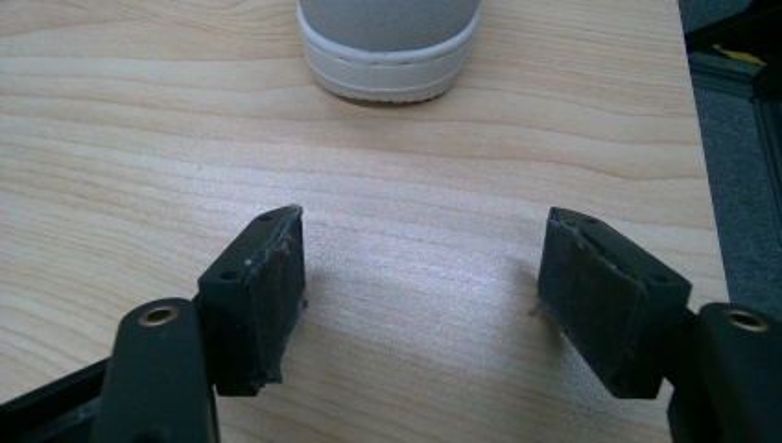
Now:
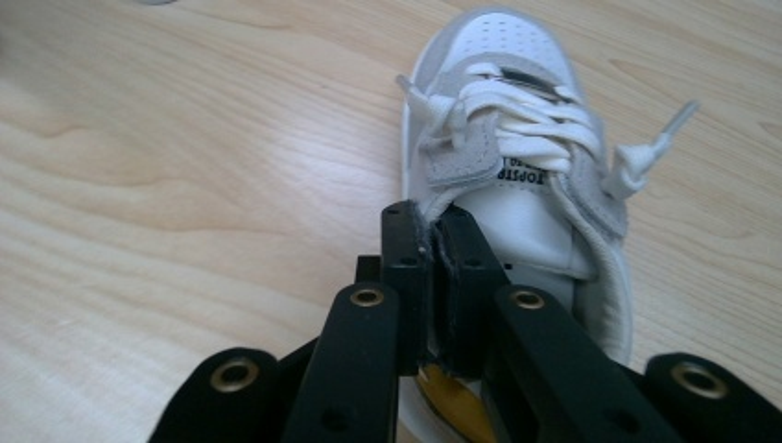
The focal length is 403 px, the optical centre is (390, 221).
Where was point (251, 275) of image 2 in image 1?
[98, 53]
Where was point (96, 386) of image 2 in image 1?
out of view
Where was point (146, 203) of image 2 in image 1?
out of view
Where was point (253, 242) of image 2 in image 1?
[100, 30]
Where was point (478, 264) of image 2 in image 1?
on the gripper
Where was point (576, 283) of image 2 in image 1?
out of view
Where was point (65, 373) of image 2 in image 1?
out of view
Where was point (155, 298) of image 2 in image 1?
out of view
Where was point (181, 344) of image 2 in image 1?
[18, 114]
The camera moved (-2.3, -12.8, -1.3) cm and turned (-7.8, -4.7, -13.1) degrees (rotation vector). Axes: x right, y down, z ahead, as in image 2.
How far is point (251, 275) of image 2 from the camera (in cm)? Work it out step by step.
Match in image 1: (98, 53)
Lens distortion: small
Corrected for the turn = (98, 53) rotated by (7.8, 4.7, 13.1) degrees = (177, -66)
Parallax in y = -66 - 275 = -341 px
Pixels from centre = -66 - 221 = -287 px
Depth = (focal length * move down - pixels from centre * move ahead) / parallax = (403 * (-12.8) - (-287) * (-1.3)) / (-341) = (-5158.4 - 373.1) / (-341) = -5531.5 / (-341) = 16.2 cm
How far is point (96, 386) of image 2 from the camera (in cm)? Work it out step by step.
Match in image 1: out of view, so can't triangulate
Estimated depth ~ 14.4 cm
